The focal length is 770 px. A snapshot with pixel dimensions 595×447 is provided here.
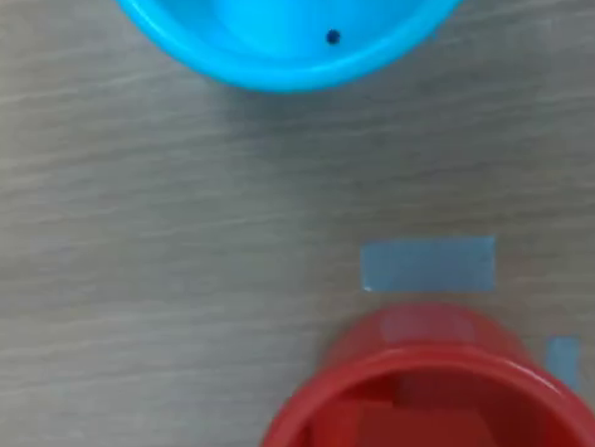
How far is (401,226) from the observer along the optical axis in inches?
10.21

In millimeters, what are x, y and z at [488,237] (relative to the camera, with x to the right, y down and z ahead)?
(63, 5, 256)

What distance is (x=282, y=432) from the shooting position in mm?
197

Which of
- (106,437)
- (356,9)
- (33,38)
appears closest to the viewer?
(356,9)

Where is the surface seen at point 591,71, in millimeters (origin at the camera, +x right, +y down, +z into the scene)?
(91, -47, 244)

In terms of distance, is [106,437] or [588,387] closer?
[588,387]

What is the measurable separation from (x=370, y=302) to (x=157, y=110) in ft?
0.324

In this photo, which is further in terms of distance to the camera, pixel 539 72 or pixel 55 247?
pixel 55 247

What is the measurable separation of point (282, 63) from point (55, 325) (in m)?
0.151

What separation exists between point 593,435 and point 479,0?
13.3 cm

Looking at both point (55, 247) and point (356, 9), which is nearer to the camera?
point (356, 9)

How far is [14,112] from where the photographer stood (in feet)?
0.887

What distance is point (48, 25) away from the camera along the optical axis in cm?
26.4

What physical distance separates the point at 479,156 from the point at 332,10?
66 mm

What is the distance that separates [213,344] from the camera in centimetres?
27.5

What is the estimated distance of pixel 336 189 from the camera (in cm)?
26.0

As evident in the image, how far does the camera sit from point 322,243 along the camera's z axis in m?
0.264

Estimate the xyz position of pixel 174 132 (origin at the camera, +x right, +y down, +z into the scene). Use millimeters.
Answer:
(-42, -31, 264)

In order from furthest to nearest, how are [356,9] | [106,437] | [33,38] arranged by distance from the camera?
[106,437]
[33,38]
[356,9]

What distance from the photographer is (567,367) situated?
0.260 metres

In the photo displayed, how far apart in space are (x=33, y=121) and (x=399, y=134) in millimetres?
128

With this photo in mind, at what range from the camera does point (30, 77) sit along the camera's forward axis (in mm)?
267

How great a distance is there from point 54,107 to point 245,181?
0.072m
